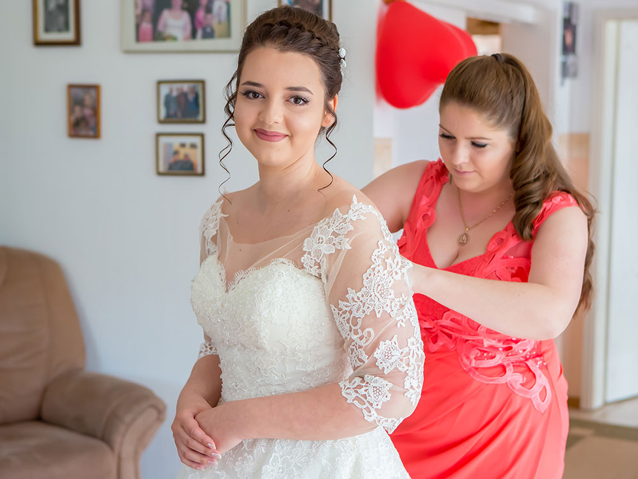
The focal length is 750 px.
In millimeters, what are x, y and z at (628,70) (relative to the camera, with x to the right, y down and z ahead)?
(1919, -1049, 4665)

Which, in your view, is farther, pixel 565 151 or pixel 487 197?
pixel 565 151

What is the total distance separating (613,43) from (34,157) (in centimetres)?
342

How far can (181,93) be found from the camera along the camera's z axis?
3.11 metres

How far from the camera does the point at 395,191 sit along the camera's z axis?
6.15 feet

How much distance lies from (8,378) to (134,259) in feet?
2.32

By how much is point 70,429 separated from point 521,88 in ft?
7.37

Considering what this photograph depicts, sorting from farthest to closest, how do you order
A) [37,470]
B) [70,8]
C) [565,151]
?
[565,151] → [70,8] → [37,470]

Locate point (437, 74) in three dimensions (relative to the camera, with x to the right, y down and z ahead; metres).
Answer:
(0.44, -0.61, 2.78)

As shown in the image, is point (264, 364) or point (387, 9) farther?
point (387, 9)

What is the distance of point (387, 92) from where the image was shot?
298cm

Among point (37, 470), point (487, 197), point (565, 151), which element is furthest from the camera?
point (565, 151)

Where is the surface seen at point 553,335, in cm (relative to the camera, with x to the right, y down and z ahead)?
(51, 21, 162)

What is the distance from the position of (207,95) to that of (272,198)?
1.78 metres

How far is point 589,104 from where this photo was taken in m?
4.66

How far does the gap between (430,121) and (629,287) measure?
2134mm

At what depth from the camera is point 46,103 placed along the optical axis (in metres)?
3.34

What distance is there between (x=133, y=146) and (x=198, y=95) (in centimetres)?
38

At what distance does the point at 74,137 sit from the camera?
3308 mm

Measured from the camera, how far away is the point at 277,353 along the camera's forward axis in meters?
1.32

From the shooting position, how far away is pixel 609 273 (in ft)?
15.4

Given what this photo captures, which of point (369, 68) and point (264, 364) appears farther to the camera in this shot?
point (369, 68)

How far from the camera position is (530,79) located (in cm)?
171
